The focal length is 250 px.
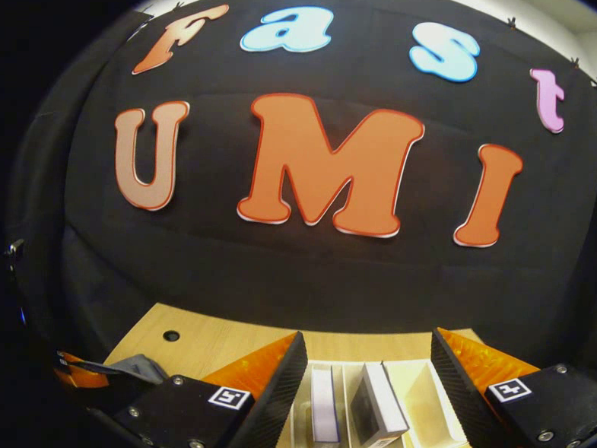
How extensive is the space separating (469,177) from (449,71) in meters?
0.300

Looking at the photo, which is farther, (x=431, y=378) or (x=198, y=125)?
(x=198, y=125)

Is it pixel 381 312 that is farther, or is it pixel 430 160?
pixel 381 312

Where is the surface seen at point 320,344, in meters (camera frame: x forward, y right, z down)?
(0.613, 0.044, 0.386)

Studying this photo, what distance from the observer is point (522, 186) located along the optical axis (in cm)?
43.3

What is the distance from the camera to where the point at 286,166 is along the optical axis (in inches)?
19.39

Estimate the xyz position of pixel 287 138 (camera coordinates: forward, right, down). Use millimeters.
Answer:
(472, -29, -197)

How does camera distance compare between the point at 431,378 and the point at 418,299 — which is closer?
the point at 431,378

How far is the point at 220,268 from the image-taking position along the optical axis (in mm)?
623

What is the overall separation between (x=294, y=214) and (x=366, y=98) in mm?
321

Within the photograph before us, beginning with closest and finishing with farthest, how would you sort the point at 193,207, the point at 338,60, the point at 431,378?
the point at 431,378
the point at 338,60
the point at 193,207

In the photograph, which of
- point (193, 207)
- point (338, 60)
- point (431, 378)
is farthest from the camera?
point (193, 207)

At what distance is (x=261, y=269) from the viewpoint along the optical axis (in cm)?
60.5

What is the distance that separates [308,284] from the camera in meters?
0.601

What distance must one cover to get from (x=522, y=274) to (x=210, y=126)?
0.999 meters

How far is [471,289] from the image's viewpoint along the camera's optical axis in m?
0.549

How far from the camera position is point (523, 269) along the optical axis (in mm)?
506

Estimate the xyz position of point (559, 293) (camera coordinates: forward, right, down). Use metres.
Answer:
(0.507, 1.010, 0.317)

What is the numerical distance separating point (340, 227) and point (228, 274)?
1.094 ft

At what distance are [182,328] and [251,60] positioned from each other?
0.831m

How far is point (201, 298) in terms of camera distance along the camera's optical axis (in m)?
0.681

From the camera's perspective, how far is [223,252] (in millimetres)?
603

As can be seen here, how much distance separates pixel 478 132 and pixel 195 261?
2.643 feet
